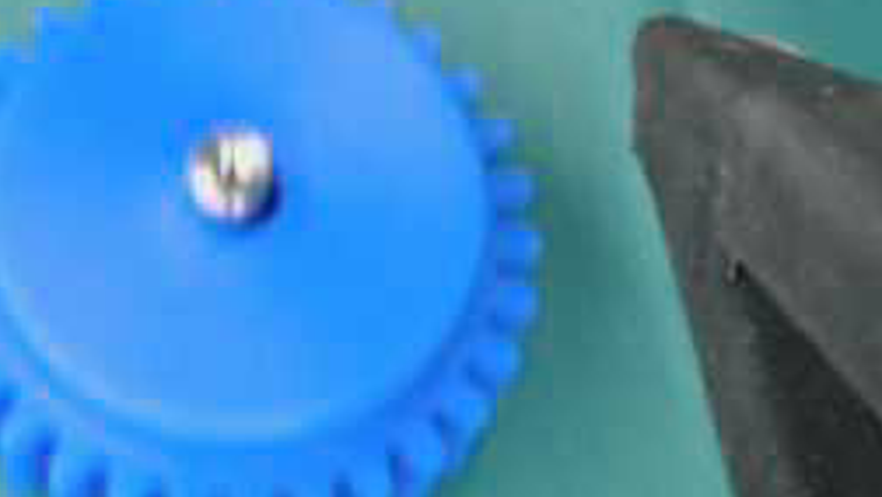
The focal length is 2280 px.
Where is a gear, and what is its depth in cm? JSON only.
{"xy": [229, 257], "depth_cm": 32.2}
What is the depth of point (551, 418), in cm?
35.2
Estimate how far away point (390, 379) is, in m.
0.316
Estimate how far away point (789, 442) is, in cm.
12.7
